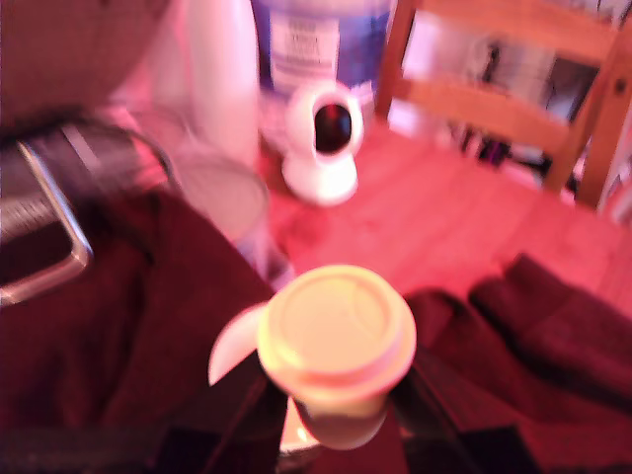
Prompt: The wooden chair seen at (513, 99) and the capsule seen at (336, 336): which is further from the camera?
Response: the wooden chair

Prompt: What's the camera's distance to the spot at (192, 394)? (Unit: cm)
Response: approximately 26.1 cm

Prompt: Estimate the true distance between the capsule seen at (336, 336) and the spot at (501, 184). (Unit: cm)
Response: approximately 50.2 cm

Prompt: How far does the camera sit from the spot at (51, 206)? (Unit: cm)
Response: approximately 22.6 cm

